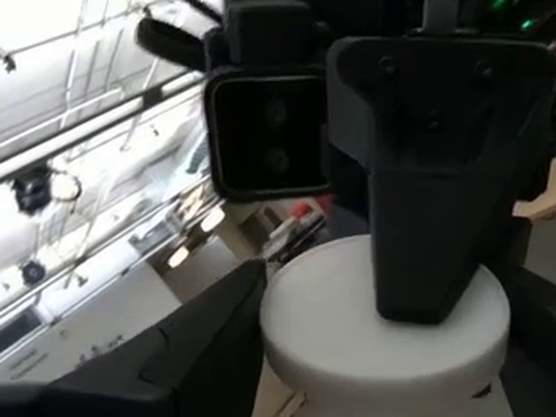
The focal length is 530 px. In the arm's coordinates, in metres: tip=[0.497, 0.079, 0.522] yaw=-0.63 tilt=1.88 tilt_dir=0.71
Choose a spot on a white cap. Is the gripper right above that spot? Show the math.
White cap: pixel (384, 330)
Where the gripper would land: (384, 287)
Error right in the image ≈ -0.004 m
Error up in the image ≈ -0.019 m
Image right, in the arm's axes = (cos(yaw), sin(yaw)) = (cos(-0.63), sin(-0.63)) = (0.808, -0.589)
Image up, in the arm's axes = (-sin(yaw), cos(yaw)) = (0.589, 0.808)
Move = error right × image right + error up × image up = -0.004 × (0.808, -0.589) + (-0.019) × (0.589, 0.808) = (-0.014, -0.013) m
Goal = tip + move = (0.497, 0.079) + (-0.014, -0.013) = (0.483, 0.066) m
Length of the move = √((-0.014)² + (-0.013)²) = 0.019 m
Lined up (within 0.02 m)? 0.019 < 0.02, so yes
